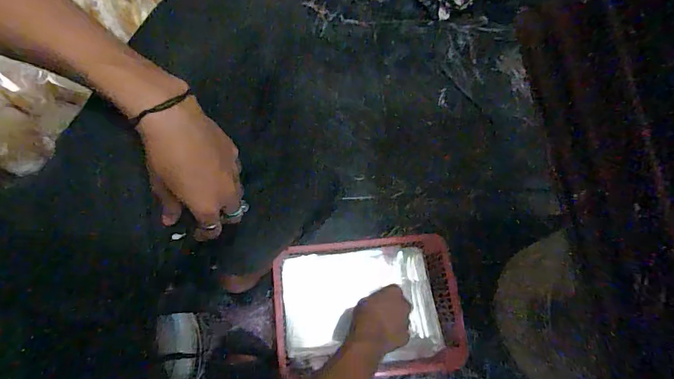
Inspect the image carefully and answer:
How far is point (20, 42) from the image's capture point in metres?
0.284

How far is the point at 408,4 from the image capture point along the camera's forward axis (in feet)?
2.839

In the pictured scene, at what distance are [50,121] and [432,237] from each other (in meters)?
0.605

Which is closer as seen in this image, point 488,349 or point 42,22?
point 42,22

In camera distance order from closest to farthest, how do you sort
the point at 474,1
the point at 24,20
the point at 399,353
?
1. the point at 24,20
2. the point at 399,353
3. the point at 474,1

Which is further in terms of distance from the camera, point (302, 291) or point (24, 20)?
point (302, 291)

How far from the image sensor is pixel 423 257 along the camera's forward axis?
646 mm

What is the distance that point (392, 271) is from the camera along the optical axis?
0.634 metres

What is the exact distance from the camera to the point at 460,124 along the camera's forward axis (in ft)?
2.631

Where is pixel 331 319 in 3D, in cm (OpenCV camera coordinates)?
(-0.8, 19.8, 60.3)

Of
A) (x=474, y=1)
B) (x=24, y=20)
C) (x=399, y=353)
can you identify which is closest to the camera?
(x=24, y=20)

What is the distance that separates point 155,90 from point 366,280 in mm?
441

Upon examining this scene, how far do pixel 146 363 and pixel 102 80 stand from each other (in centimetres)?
27.9

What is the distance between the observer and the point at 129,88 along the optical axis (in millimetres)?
286

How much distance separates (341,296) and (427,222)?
210 mm

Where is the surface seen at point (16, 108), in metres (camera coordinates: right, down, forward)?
(-0.467, -0.118, 0.562)

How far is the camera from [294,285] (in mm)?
620

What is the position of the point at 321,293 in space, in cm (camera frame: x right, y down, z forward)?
(-2.5, 16.4, 62.0)

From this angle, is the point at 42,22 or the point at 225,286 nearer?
the point at 42,22

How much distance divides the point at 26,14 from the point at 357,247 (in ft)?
1.620

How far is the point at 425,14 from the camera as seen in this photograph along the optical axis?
86.9 cm

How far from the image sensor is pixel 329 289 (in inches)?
24.52

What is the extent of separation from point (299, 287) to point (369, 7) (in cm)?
63.1
